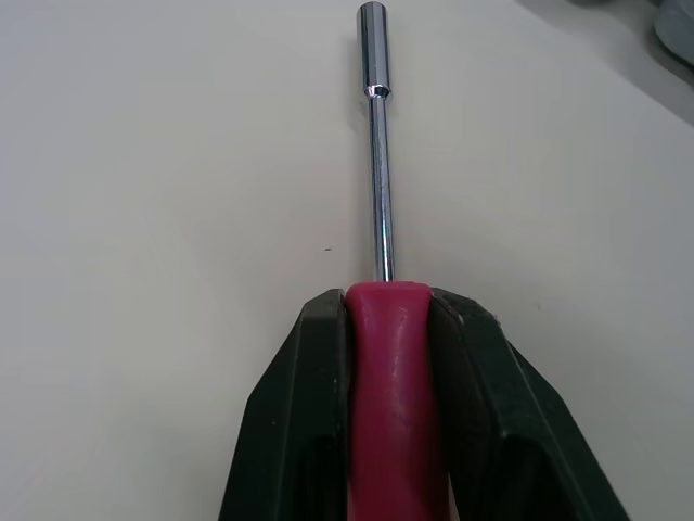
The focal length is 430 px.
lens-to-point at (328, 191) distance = 11.1 cm.
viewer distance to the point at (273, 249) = 10.6 cm.
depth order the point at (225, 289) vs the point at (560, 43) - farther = The point at (560, 43).
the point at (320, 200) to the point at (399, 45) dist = 5.8 cm.
